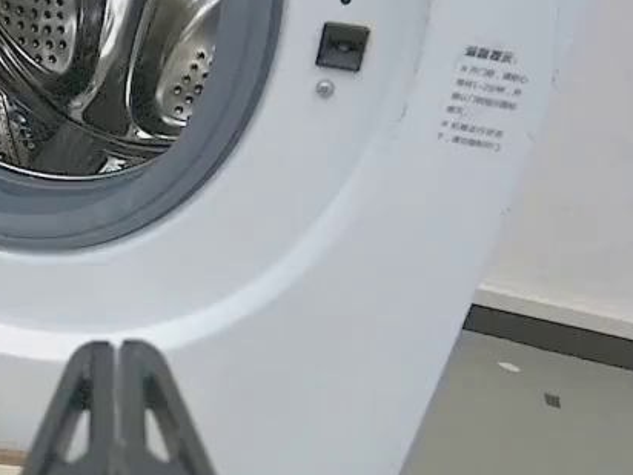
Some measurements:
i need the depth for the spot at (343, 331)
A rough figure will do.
Approximately 18 in.
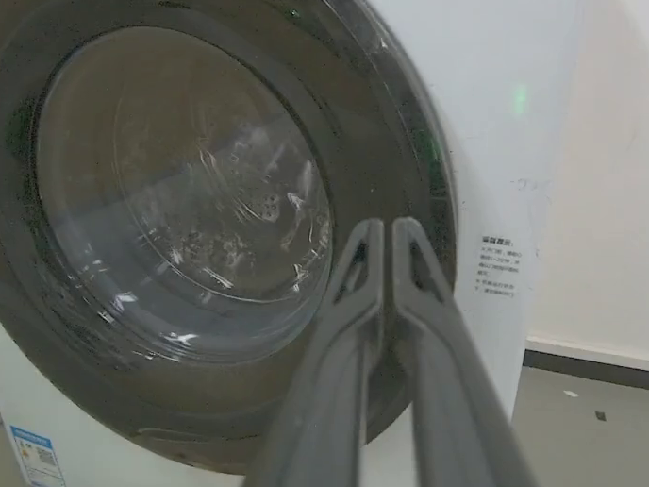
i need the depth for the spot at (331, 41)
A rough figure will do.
Approximately 11 in.
